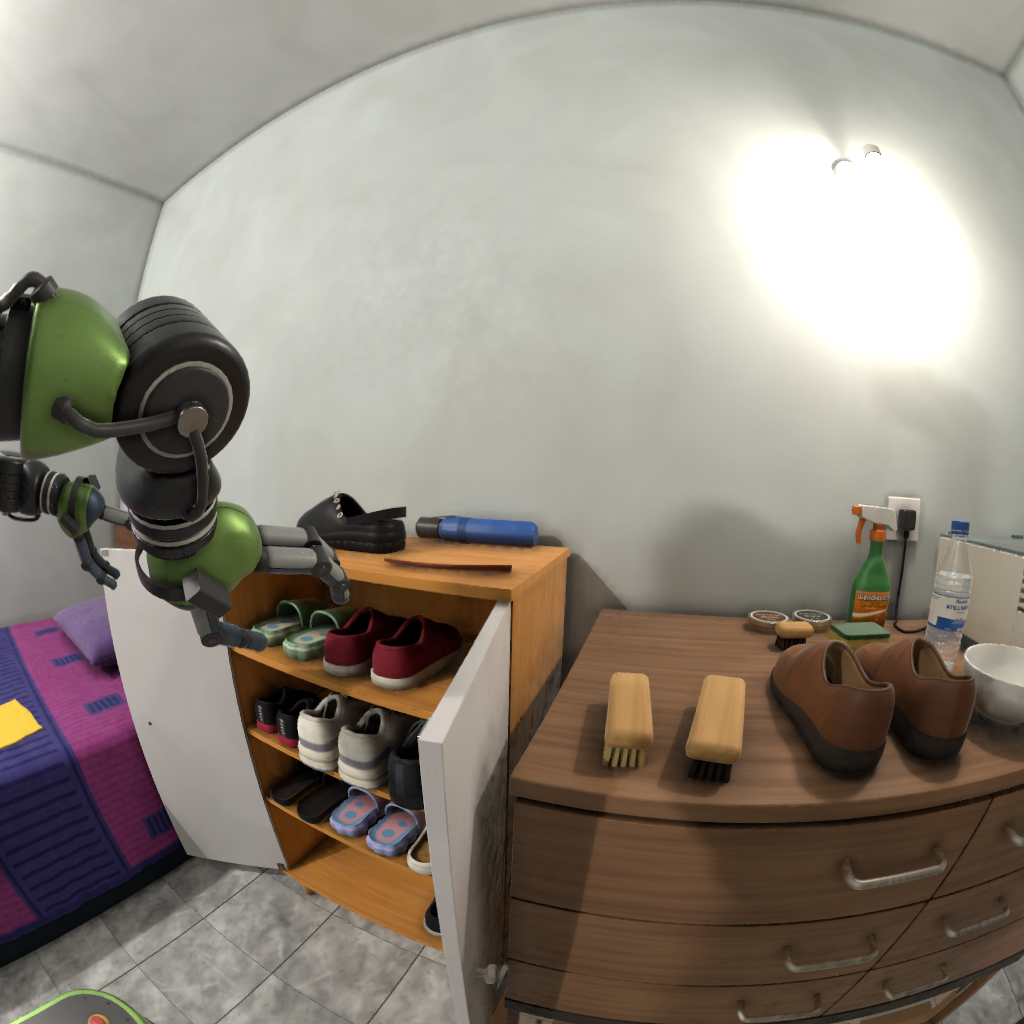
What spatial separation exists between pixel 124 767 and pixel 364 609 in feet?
2.72

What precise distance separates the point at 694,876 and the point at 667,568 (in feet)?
1.90

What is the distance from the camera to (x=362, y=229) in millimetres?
974

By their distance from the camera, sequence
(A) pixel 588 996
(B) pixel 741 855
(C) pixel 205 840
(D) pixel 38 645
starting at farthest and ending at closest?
1. (D) pixel 38 645
2. (C) pixel 205 840
3. (A) pixel 588 996
4. (B) pixel 741 855

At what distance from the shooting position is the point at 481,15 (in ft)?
2.47

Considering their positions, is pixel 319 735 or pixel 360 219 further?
pixel 360 219

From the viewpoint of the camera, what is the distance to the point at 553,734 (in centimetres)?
39.2

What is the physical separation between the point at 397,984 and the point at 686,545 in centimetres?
117.8

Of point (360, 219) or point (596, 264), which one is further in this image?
point (360, 219)

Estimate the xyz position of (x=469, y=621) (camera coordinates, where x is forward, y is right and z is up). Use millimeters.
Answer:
(909, -90, -231)

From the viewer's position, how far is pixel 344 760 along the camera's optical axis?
2.145 feet

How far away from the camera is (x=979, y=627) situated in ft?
1.28

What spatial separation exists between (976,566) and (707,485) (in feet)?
1.74

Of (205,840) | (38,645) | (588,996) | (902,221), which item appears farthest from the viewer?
(38,645)

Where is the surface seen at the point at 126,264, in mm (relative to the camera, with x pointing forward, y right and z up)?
(1348, -1926, 1236)

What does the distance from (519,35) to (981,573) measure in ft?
5.73

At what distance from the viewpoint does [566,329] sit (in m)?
0.82

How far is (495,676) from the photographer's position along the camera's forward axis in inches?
16.81

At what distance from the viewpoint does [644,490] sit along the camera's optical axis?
2.619 feet

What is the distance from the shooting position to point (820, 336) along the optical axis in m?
0.66

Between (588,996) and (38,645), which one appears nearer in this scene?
(588,996)

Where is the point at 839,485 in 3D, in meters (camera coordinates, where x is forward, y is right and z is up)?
(0.669, 0.615, 0.050)

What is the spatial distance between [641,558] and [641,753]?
51.1cm
